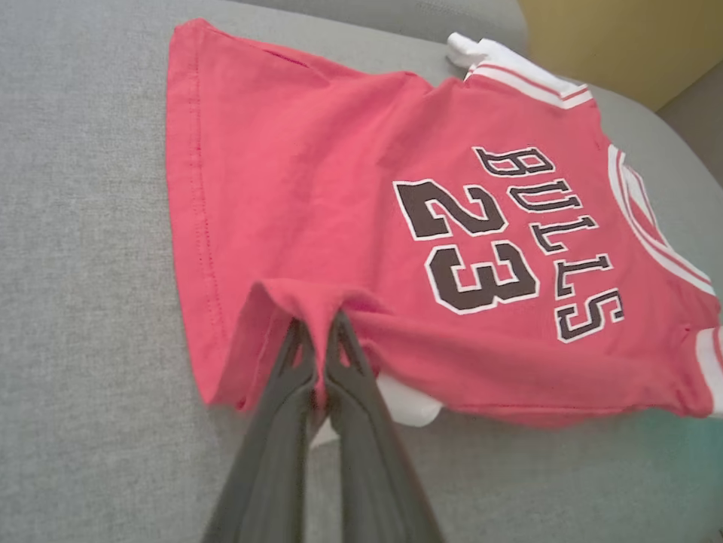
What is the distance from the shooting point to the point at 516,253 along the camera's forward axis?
0.253m

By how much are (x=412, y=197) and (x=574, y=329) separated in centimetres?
13.2

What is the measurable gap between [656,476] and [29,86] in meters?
0.444

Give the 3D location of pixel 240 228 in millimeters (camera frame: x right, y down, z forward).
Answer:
(-60, -22, 179)

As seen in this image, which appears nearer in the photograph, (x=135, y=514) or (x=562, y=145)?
(x=135, y=514)

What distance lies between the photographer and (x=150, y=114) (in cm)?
19.8

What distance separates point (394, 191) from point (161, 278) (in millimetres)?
144

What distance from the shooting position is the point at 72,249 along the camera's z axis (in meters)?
0.149

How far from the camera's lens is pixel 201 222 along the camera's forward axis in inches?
6.85

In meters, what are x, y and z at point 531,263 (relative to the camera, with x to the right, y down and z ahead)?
(0.111, -0.005, 0.255)

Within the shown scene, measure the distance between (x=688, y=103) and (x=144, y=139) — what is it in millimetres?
992

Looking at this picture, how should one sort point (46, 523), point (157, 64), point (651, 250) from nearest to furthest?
point (46, 523) → point (157, 64) → point (651, 250)

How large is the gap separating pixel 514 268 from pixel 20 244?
266mm

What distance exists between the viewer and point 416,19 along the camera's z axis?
1.795 ft

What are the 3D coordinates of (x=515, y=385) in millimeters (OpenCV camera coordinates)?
(65, 48, 161)

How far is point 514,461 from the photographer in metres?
0.199

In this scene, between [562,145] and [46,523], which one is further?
[562,145]

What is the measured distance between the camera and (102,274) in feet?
0.489

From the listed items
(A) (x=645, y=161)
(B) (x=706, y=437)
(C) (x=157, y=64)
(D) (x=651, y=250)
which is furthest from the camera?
(A) (x=645, y=161)

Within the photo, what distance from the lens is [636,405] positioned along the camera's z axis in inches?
8.48

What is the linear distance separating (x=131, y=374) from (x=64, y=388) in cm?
2.4

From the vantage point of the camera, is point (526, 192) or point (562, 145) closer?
point (526, 192)

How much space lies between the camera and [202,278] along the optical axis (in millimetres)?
162
